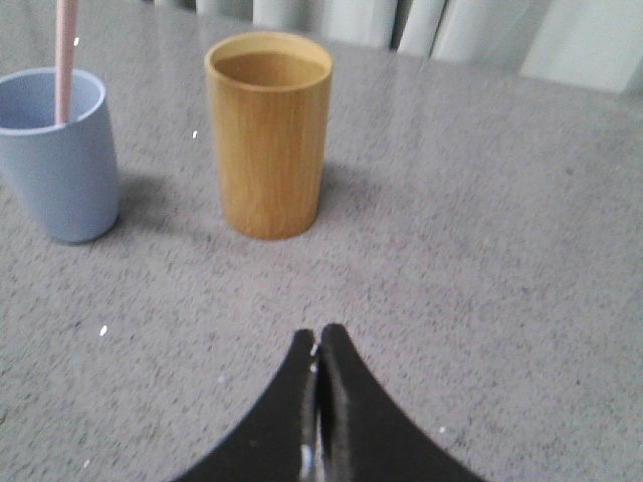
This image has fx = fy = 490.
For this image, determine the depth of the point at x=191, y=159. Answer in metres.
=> The depth is 0.453 m.
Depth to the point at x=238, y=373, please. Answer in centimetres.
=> Its depth is about 30.3 cm.
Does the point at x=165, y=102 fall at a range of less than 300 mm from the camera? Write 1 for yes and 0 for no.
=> 0
